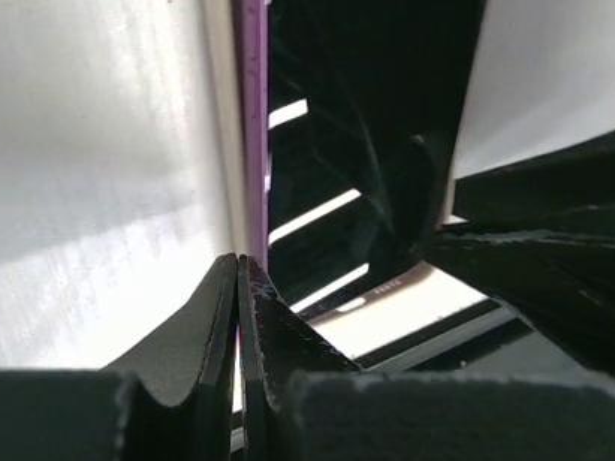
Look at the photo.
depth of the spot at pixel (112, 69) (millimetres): 130
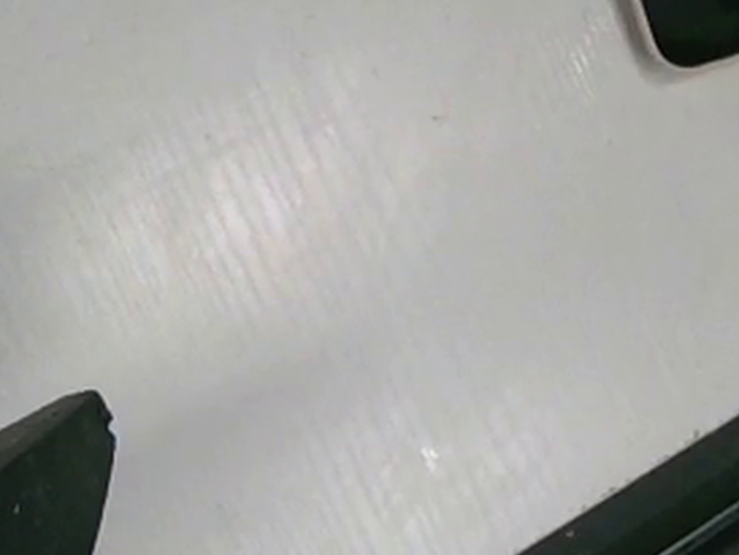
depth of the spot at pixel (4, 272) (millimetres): 284
